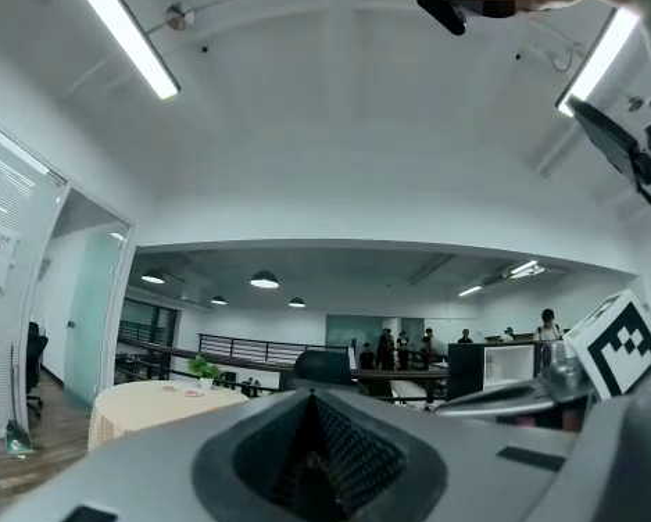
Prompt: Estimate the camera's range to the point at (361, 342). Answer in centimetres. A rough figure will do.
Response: 722 centimetres.

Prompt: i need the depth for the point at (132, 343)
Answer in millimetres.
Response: 1778 millimetres.

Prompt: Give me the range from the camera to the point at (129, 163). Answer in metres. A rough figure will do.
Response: 1.89 metres.

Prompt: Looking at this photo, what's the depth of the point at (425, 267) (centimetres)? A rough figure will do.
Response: 625 centimetres.

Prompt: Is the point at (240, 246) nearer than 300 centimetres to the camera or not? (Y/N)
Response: Y.

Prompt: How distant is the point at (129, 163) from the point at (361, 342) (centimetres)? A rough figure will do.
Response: 776 centimetres.

